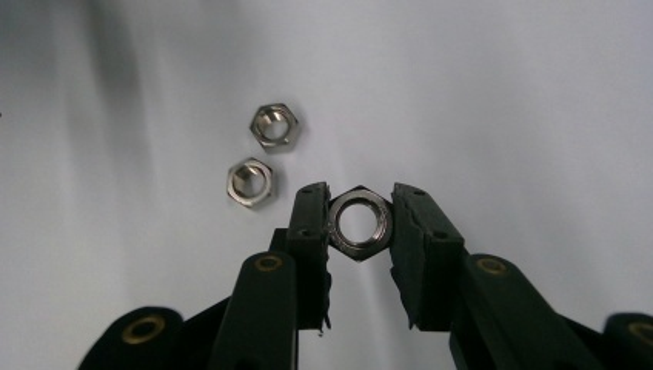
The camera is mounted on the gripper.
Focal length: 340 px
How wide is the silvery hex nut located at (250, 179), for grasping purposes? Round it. That'd be about 2 cm.
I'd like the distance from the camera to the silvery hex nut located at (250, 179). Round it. I'd say 17 cm.
